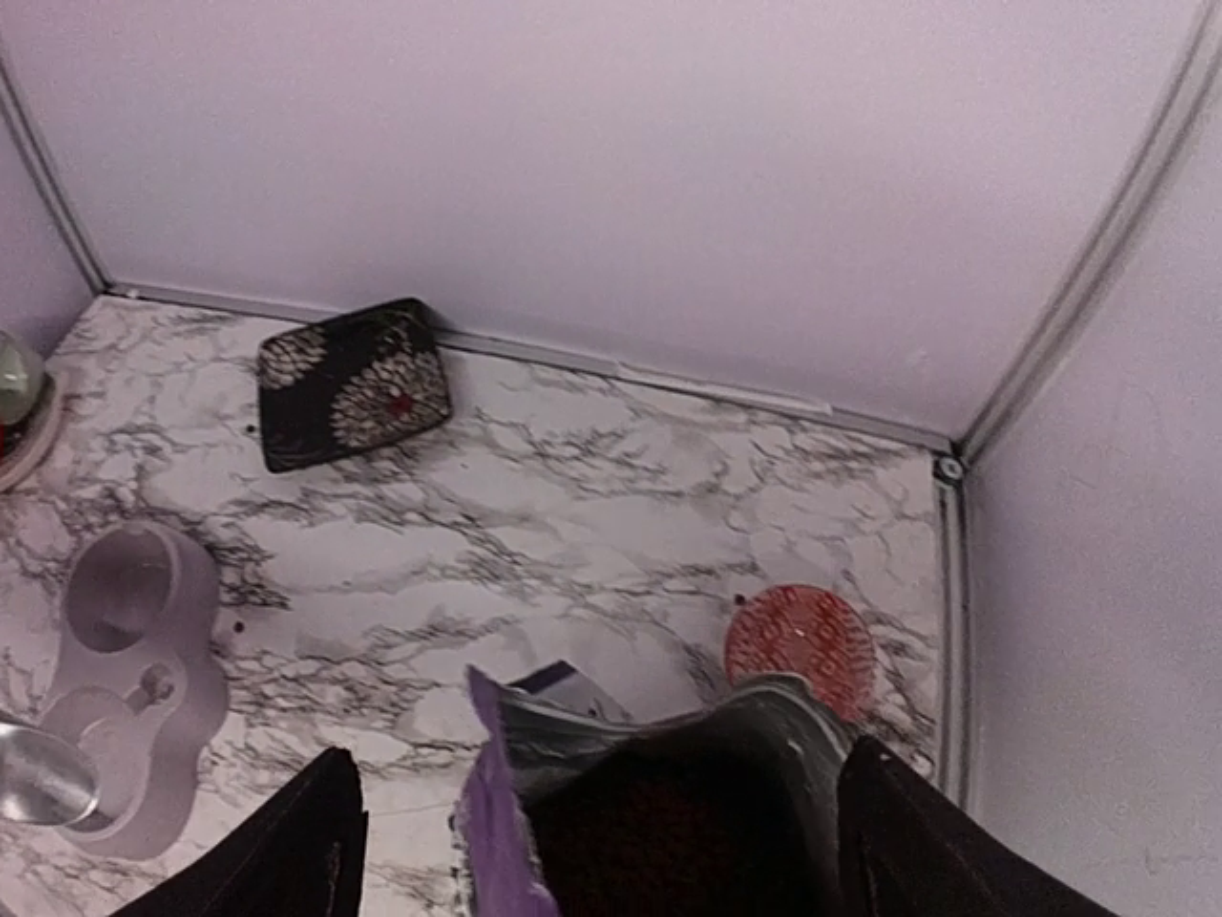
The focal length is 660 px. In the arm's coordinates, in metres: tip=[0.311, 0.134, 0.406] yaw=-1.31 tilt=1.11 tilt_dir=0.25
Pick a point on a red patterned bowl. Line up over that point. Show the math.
Red patterned bowl: pixel (795, 629)
Spot straight below the gripper: (583, 864)
Error right in the image ≈ 0.161 m
Error up in the image ≈ 0.166 m
Image right, in the arm's axes = (cos(yaw), sin(yaw)) = (cos(-1.31), sin(-1.31)) = (0.258, -0.966)
Image up, in the arm's axes = (-sin(yaw), cos(yaw)) = (0.966, 0.258)
Move = error right * image right + error up * image up = 0.161 * (0.258, -0.966) + 0.166 * (0.966, 0.258) = (0.202, -0.113) m
Goal = tip + move = (0.311, 0.134) + (0.202, -0.113) = (0.513, 0.021) m
Length of the move = sqrt(0.202^2 + (-0.113)^2) = 0.231 m
Lined up to begin with (within 0.02 m)? 0.231 >= 0.02, so no
